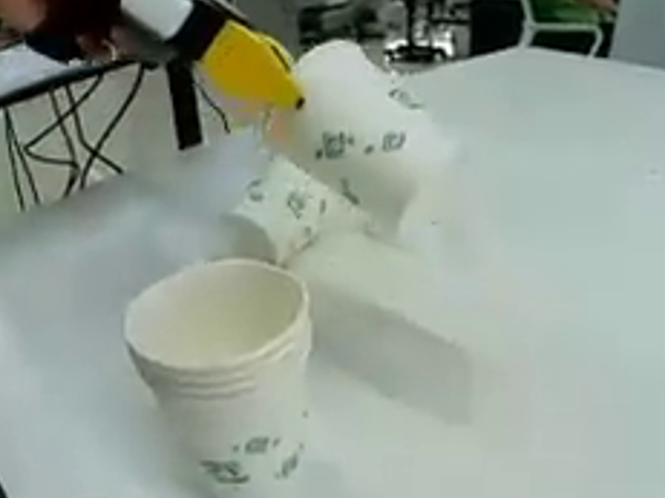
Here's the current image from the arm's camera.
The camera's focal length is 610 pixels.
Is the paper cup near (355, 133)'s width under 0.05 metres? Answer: No
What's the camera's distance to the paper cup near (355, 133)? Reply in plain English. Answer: In this image, the depth of the paper cup near (355, 133) is roughly 267 millimetres.
